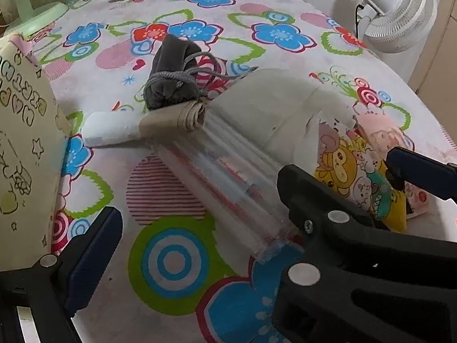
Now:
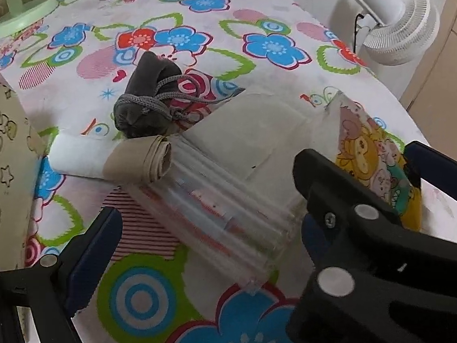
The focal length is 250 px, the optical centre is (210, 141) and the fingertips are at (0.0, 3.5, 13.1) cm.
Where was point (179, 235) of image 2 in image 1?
[204, 202]
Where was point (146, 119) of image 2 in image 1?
[180, 92]
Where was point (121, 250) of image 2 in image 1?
[152, 214]
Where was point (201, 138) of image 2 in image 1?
[223, 109]
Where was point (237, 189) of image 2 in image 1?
[256, 156]
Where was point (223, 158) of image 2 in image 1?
[244, 124]
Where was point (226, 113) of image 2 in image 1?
[243, 88]
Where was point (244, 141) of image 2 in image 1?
[261, 109]
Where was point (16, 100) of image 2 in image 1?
[46, 80]
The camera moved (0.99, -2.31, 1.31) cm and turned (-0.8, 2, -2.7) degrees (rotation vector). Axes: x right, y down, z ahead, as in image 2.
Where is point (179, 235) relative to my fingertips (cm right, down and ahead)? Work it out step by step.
Match in image 1: (204, 202)
Lens distortion: too large to triangulate
Depth by eye ≈ 12.9 cm
Right of the camera ≈ -1.7 cm
Down from the camera ≈ 5.1 cm
Offset = (right, down, depth) − fingertips = (-1.7, 5.1, 12.9) − (0.0, 3.5, 13.1) = (-1.7, 1.6, -0.2) cm
Between the fingers? maybe
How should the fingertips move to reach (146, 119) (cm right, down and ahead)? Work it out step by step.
Match in image 1: (180, 92)
Lens distortion: small
Corrected for the turn = (180, 92) rotated by (0.8, -2, 2.7) degrees = (173, 87)
Parallax in y = 87 − 119 = -32 px
Pixels from centre = 87 − 141 = -54 px
Depth = (focal length × move down − pixels from centre × move ahead) / parallax = (250 × (-2.31) − (-54) × 1.31) / (-32) = (-577.5 − (-70.74)) / (-32) = -506.76 / (-32) = 15.8 cm
Right of the camera ≈ -4.2 cm
Down from the camera ≈ -1.5 cm
Offset = (right, down, depth) − fingertips = (-4.2, -1.5, 15.8) − (0.0, 3.5, 13.1) = (-4.2, -5.0, 2.7) cm
Between the fingers? no
